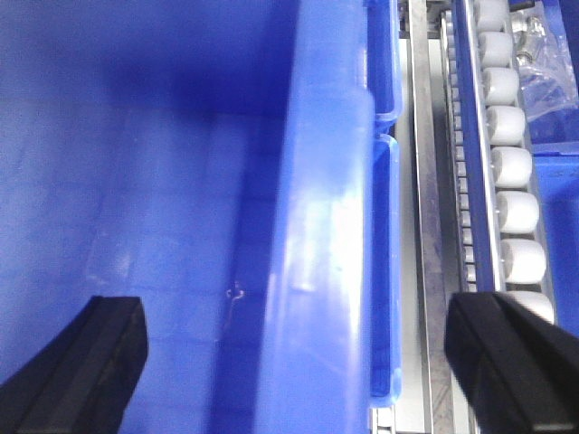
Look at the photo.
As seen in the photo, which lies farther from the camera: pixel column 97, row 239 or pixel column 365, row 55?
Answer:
pixel column 97, row 239
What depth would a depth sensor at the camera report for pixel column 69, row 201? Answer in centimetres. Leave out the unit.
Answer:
28.5
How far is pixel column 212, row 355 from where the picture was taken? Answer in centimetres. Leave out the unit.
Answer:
25.4
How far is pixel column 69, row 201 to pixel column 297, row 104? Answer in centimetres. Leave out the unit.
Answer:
20.1
